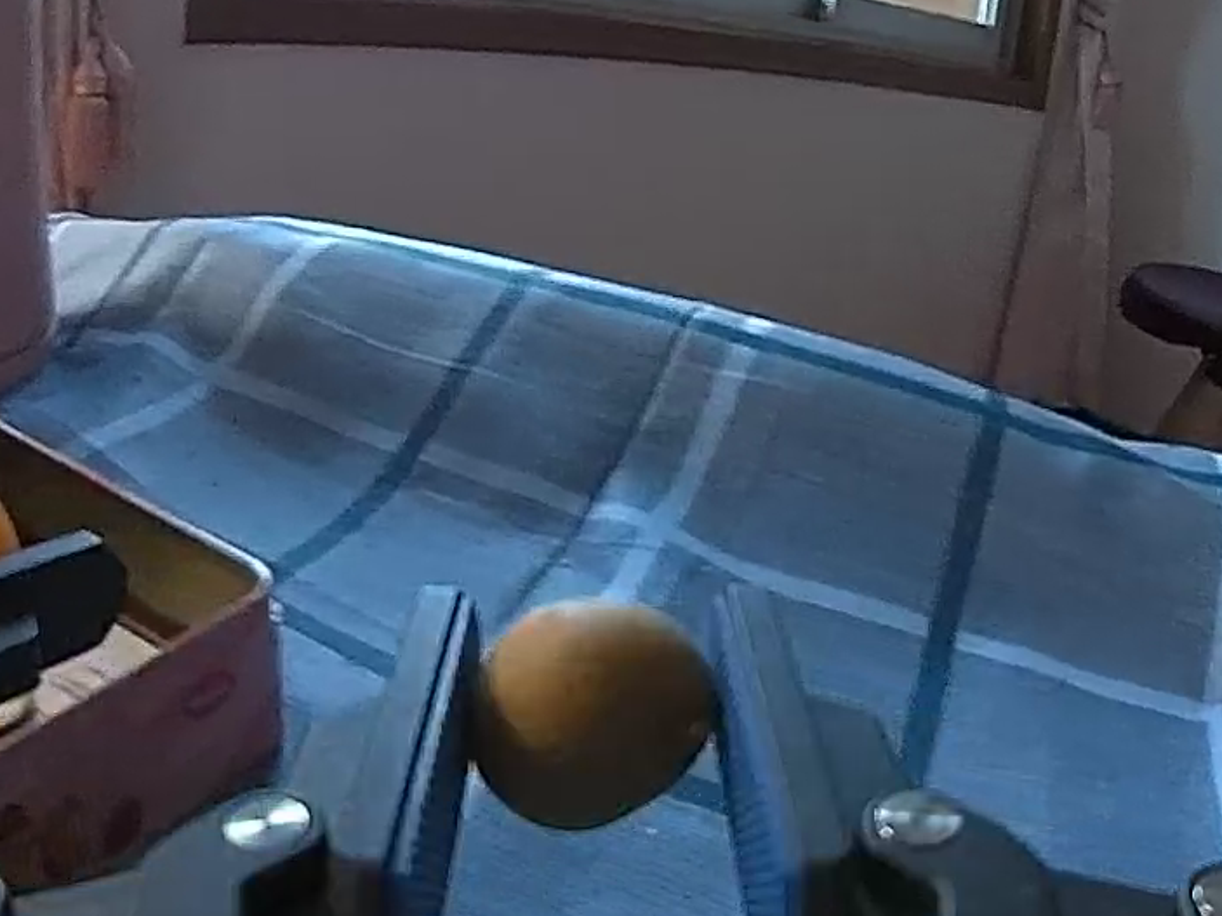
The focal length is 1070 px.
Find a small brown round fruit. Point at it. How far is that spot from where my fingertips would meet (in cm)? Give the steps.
Where the fingertips would meet: pixel (592, 643), depth ≈ 12.9 cm
Small brown round fruit: pixel (593, 701), depth ≈ 10.2 cm
Forward = object depth - fingertip depth = 10.2 - 12.9 = -2.7 cm
Right of the fingertips ≈ 0.0 cm
Down from the fingertips ≈ -0.2 cm
Distance = √(forward² + right² + down²) = √((-2.7)² + 0.0² + (-0.2)²) = 2.7 cm
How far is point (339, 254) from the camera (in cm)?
48.4
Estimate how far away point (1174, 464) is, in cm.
36.8
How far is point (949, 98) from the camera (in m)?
2.03
